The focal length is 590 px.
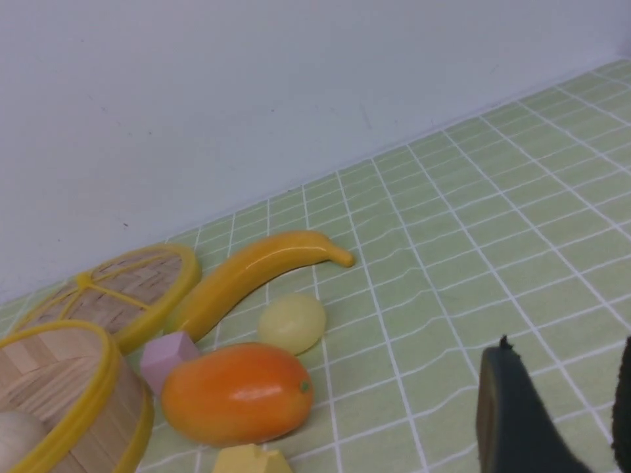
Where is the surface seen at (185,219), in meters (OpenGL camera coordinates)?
(-0.173, 0.023, -0.799)

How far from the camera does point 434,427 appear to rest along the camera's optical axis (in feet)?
1.15

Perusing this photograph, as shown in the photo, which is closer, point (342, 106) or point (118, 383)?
point (118, 383)

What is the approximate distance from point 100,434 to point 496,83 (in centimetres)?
59.2

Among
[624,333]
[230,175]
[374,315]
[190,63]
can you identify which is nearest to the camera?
[624,333]

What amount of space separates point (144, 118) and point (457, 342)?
1.605 ft

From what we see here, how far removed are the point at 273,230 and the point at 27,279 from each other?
0.37m

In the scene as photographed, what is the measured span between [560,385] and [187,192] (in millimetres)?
556

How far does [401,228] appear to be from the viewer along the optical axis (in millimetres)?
581

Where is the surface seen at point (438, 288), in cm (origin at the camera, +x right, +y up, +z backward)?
(9.8, -4.2, -47.2)

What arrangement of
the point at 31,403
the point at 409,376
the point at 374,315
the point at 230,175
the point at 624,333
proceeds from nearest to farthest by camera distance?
the point at 624,333 → the point at 409,376 → the point at 374,315 → the point at 31,403 → the point at 230,175

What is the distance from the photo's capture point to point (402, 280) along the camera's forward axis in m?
0.50

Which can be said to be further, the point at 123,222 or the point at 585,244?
the point at 123,222

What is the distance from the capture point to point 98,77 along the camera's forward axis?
0.70m

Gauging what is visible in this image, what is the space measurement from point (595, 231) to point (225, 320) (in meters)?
0.33

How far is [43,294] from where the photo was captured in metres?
0.81

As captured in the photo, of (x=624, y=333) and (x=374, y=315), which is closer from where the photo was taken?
(x=624, y=333)

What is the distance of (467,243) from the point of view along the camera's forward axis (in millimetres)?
510

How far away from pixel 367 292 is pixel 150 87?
38.0 centimetres

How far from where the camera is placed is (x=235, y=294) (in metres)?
0.57

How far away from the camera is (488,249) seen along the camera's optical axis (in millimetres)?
490

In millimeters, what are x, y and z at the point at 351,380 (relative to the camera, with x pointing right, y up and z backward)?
(26, -102, -418)

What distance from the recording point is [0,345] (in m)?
0.53
